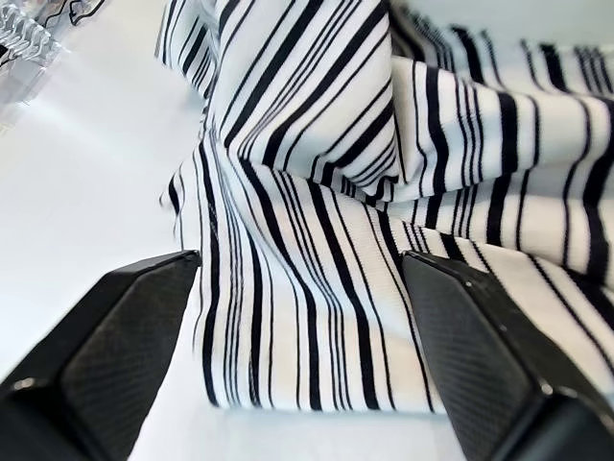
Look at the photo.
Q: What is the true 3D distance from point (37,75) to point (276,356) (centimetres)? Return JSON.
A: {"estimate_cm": 53.4}
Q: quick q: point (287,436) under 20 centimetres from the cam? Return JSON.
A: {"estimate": true}
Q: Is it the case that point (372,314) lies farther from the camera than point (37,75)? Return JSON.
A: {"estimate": false}
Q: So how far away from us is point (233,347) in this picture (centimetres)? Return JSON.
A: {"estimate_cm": 11.6}
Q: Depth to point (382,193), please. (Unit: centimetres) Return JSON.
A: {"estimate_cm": 11.2}
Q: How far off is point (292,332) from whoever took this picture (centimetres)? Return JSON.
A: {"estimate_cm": 11.1}
